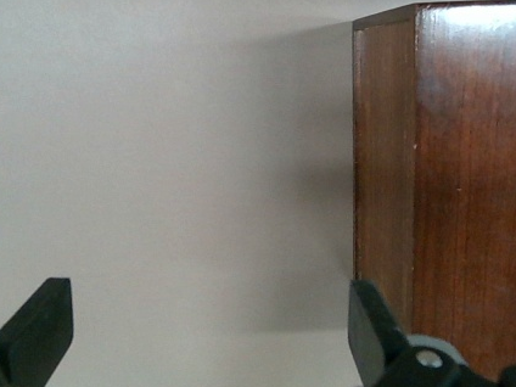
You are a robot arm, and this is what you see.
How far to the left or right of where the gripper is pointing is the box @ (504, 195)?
The arm's lateral step to align the jaws with the box @ (504, 195) is 23.0 cm to the right.
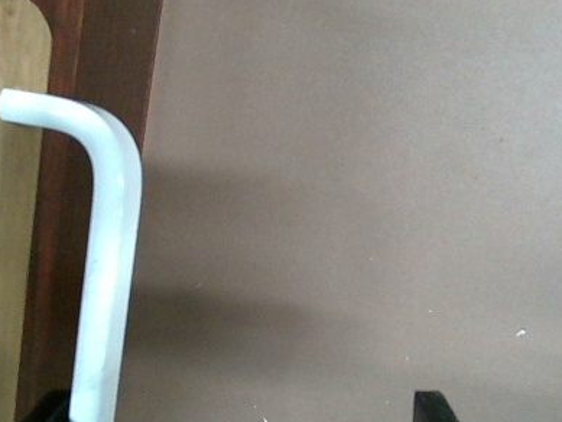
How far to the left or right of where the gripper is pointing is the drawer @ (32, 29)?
The arm's lateral step to align the jaws with the drawer @ (32, 29) is 5.7 cm to the left.
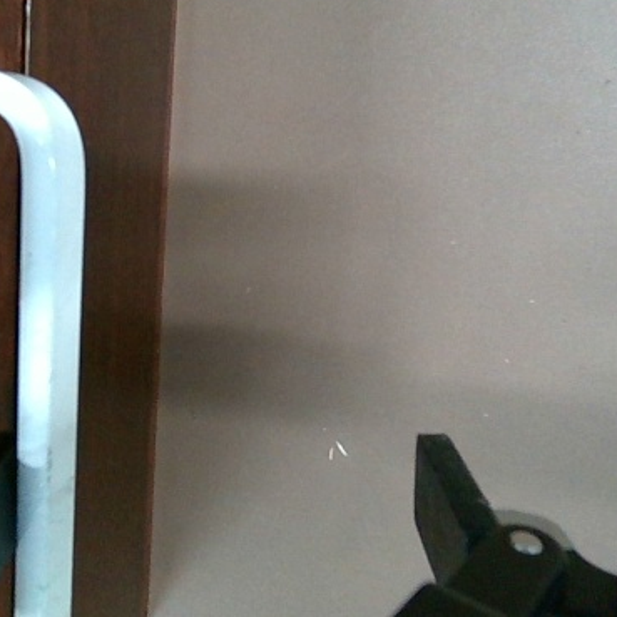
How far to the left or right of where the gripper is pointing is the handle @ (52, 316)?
The arm's lateral step to align the jaws with the handle @ (52, 316) is 3.3 cm to the left.
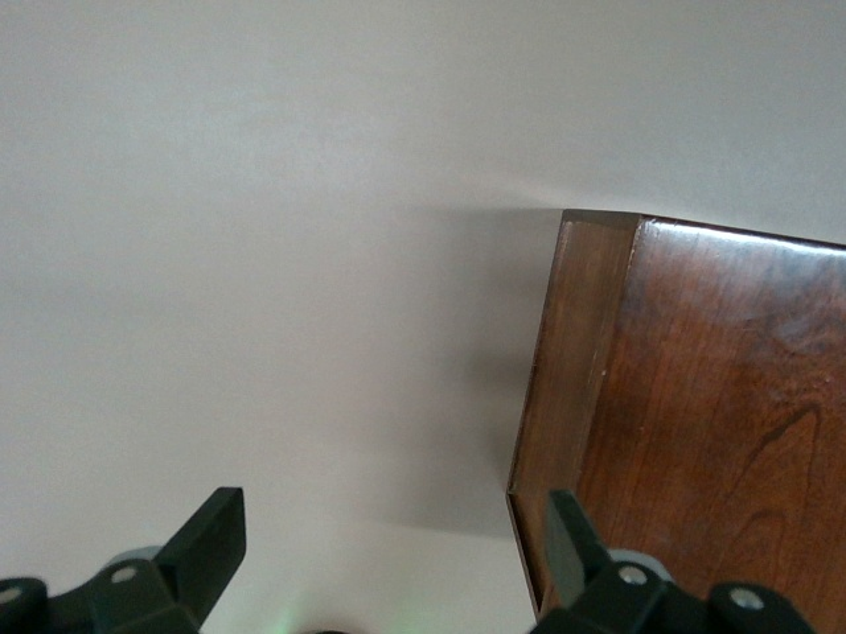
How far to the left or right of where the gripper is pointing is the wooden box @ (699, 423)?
The arm's lateral step to align the jaws with the wooden box @ (699, 423) is 21.2 cm to the right.
